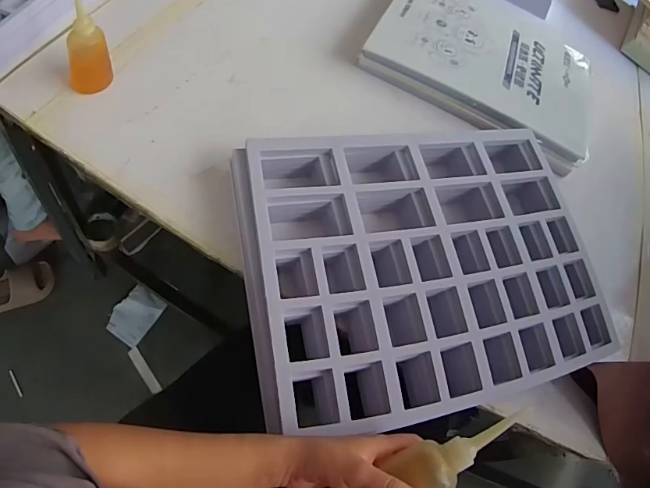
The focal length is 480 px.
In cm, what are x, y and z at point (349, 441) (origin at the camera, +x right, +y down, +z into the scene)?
(2.6, 16.5, 37.8)

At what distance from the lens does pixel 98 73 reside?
0.592m

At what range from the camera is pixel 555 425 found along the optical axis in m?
0.529

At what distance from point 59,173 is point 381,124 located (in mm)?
631

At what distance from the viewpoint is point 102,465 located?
0.315 meters

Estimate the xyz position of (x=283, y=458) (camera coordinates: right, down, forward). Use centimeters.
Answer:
(-2.6, 17.4, 36.1)

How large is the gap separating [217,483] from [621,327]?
580mm

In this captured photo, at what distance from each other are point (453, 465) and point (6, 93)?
28.99 inches

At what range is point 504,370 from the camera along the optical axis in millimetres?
489

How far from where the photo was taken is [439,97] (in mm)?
722

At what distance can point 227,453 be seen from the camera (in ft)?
1.162

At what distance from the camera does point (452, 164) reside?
658 mm

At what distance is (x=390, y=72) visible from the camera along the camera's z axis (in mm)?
726

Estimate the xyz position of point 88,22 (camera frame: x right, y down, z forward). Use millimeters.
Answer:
(-309, -289, 529)

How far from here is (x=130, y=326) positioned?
1174 millimetres
